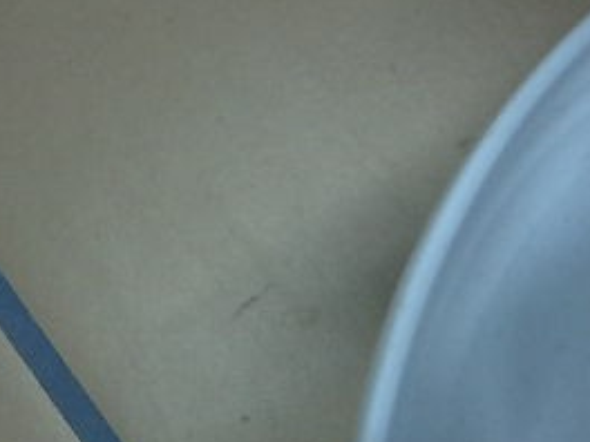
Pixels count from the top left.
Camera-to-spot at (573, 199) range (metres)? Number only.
0.174
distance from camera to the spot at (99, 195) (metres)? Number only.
0.276
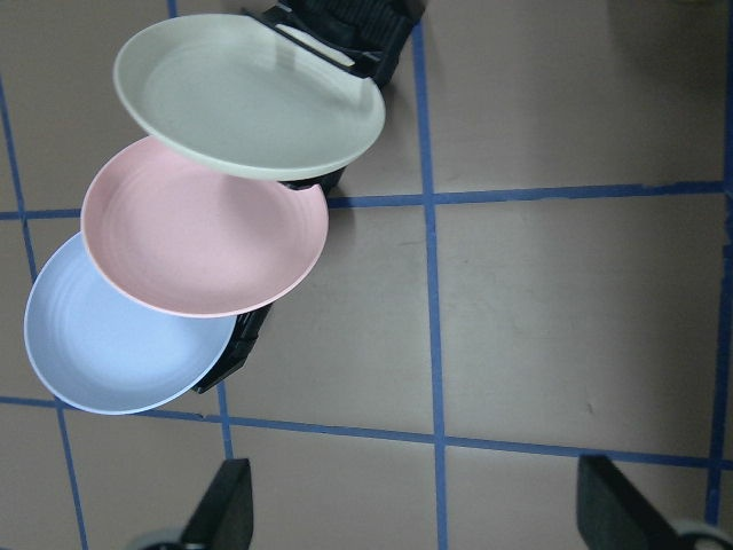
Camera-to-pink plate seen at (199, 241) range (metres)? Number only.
0.460
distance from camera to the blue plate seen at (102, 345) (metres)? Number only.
0.519
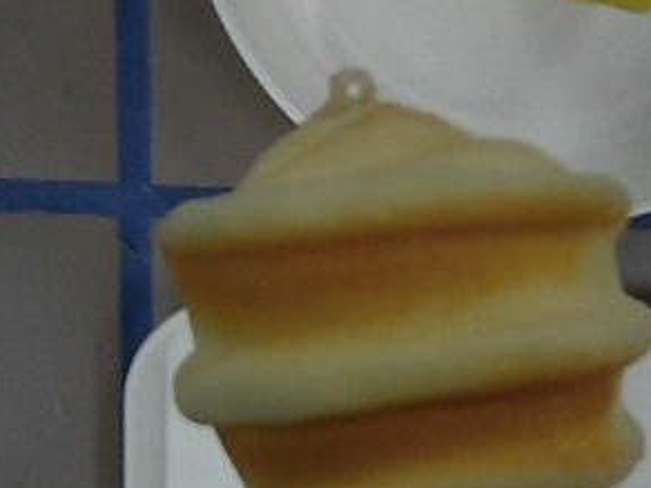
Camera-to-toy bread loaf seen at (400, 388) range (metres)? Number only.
0.123
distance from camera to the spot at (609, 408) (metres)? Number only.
0.130
